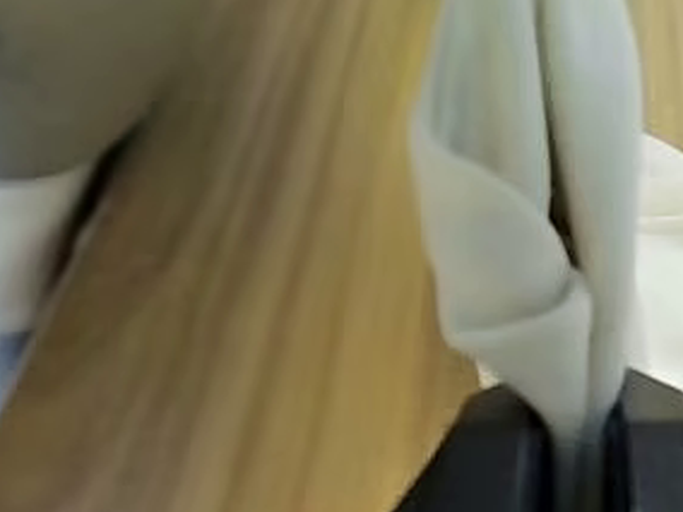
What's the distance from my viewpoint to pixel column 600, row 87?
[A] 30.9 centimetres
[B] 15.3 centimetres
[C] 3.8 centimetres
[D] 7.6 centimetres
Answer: [D] 7.6 centimetres
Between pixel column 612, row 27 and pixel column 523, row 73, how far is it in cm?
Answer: 1.2 centimetres.
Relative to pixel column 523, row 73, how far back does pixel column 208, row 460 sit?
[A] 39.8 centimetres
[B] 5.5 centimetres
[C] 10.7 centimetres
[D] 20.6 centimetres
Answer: [C] 10.7 centimetres
